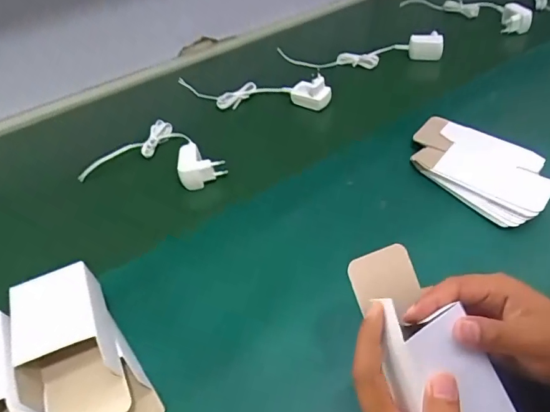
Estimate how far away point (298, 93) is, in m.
0.735
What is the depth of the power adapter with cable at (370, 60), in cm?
83.8
